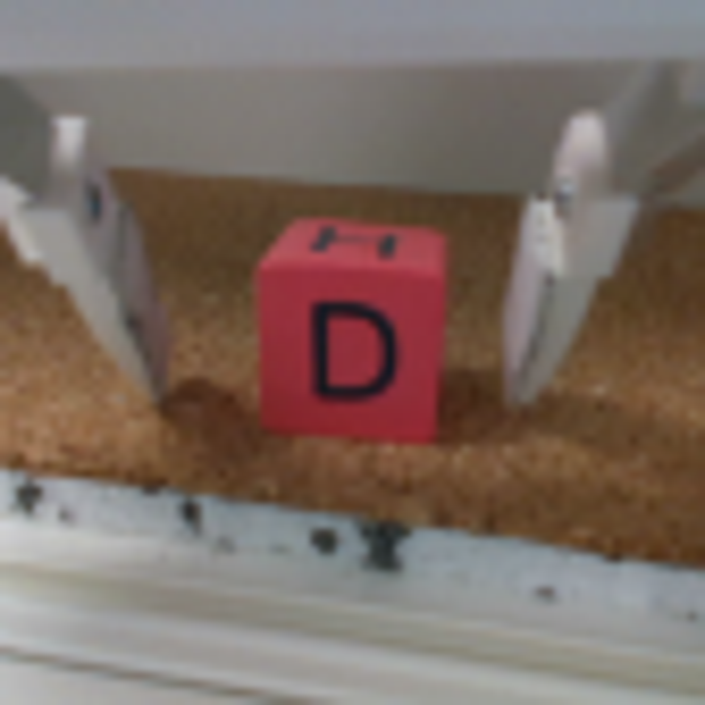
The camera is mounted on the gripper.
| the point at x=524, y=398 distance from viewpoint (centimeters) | 18.3 |
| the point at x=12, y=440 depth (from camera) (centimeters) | 16.5 |
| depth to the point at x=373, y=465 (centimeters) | 16.0 |
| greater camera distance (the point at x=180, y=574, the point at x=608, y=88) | point at x=608, y=88 |
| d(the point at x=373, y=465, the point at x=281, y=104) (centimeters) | 32.2 |
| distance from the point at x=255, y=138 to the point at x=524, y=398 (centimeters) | 30.7 |
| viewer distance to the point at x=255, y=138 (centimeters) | 45.2 |
